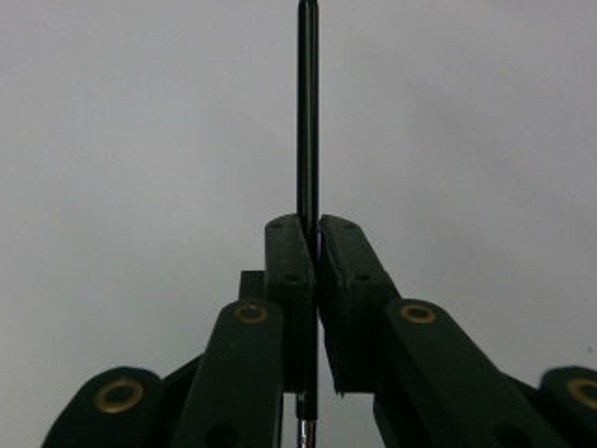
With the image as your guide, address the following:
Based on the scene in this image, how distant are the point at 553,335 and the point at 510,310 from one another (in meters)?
0.017

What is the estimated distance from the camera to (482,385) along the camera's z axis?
0.183 feet

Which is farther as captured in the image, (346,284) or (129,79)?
(129,79)

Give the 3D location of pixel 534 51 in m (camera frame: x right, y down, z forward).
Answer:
(0.105, -0.077, 0.187)

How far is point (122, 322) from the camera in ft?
0.530

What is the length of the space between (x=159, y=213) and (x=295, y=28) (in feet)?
0.353

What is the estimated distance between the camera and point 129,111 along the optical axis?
18.3 centimetres

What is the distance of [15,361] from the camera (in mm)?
158

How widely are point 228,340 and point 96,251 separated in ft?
0.426

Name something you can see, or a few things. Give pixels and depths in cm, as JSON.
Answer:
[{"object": "thin black stick", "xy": [306, 112], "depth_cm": 9.2}]

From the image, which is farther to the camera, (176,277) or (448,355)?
(176,277)

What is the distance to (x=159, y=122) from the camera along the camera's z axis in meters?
0.182

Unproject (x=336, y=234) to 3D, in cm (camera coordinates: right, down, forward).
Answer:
(0.9, 0.2, 9.4)

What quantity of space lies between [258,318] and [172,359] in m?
0.105

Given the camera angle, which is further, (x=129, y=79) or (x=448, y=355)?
(x=129, y=79)

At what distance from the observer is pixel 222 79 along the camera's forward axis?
0.611ft

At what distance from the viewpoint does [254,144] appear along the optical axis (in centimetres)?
17.9

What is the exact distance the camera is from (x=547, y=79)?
0.184 m
